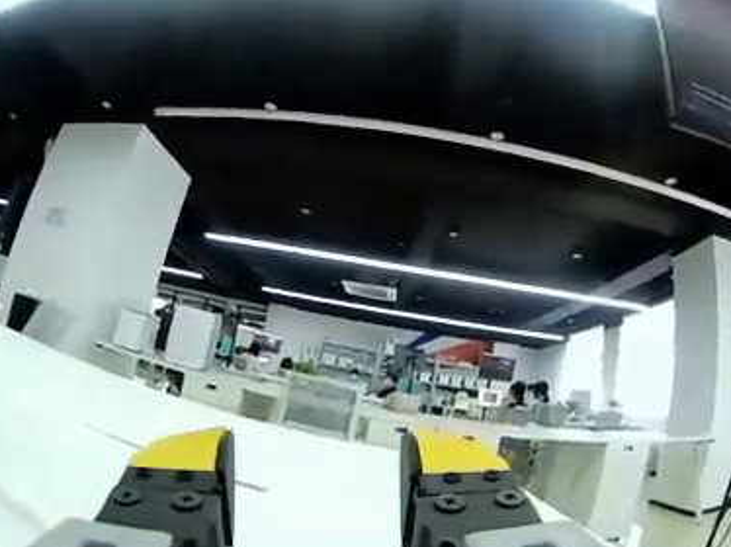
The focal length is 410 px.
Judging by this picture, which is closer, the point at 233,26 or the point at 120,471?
the point at 120,471

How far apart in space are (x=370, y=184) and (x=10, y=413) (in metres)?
3.424

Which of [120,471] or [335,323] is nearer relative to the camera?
[120,471]

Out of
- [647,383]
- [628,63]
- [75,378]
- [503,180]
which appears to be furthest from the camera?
[647,383]

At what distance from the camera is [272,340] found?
4.986 metres

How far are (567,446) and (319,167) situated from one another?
308.8 cm

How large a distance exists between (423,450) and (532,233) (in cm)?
418.5

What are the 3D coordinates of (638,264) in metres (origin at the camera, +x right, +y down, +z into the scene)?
(3.231, -0.062, 4.099)

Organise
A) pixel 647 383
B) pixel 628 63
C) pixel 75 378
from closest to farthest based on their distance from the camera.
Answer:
pixel 75 378
pixel 628 63
pixel 647 383

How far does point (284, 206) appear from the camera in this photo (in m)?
4.228

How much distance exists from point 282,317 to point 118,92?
3269 mm

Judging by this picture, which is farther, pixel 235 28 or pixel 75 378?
pixel 235 28

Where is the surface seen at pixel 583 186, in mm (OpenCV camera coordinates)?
(1830, -690, 3042)

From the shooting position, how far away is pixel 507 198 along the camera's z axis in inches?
135.79

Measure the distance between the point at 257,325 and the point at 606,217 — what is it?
13.671ft

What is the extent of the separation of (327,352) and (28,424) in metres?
4.670

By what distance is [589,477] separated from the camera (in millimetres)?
2279

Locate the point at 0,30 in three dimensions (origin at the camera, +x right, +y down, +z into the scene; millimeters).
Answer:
(-2719, -1861, 1775)

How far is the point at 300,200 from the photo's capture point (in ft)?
13.288

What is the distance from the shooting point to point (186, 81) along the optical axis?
99.77 inches

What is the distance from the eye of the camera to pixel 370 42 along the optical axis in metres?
2.104

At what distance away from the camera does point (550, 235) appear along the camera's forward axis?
3881 millimetres

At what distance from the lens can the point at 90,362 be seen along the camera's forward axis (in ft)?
8.307
